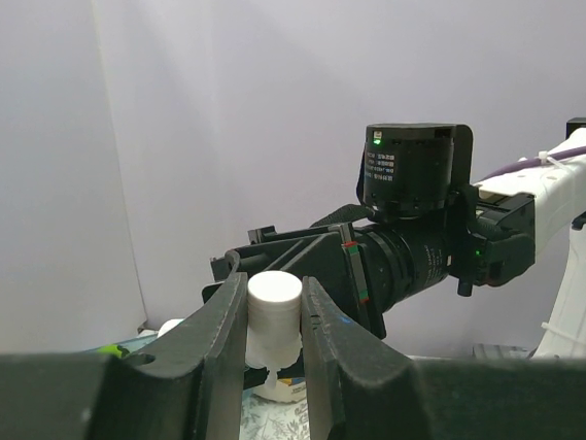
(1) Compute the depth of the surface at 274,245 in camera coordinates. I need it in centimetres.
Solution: 23.5
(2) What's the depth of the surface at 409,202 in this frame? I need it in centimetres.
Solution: 26.0
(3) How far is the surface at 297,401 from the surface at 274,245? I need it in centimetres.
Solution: 52.7
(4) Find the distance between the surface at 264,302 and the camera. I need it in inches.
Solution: 5.1
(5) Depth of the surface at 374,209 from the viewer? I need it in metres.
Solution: 0.277
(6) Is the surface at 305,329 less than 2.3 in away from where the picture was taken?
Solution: No.
